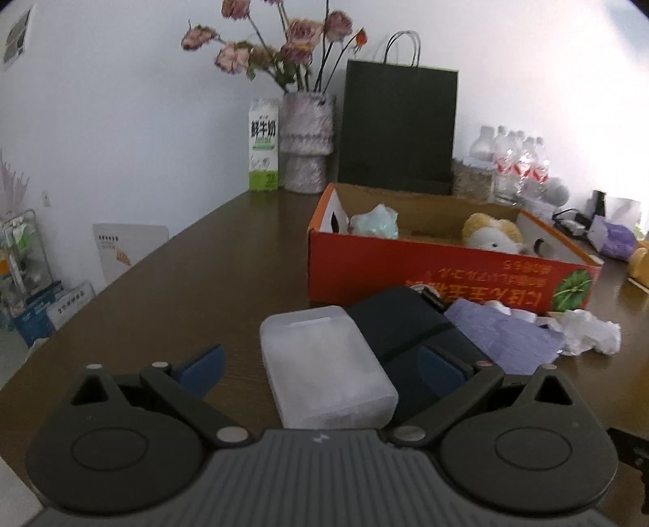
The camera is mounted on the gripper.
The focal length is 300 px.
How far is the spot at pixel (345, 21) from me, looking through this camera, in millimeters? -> Close to 457 millimeters.
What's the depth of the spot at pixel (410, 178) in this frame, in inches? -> The camera is 25.4 inches from the spot at pixel (410, 178).
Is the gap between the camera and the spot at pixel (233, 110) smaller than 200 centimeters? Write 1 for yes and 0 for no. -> 1
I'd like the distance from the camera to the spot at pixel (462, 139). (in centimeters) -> The spot at pixel (462, 139) sits about 68.1 centimeters away.
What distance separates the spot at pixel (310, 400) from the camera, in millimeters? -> 146 millimeters from the camera.
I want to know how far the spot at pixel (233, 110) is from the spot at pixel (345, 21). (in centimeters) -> Roughly 41.2 centimeters.
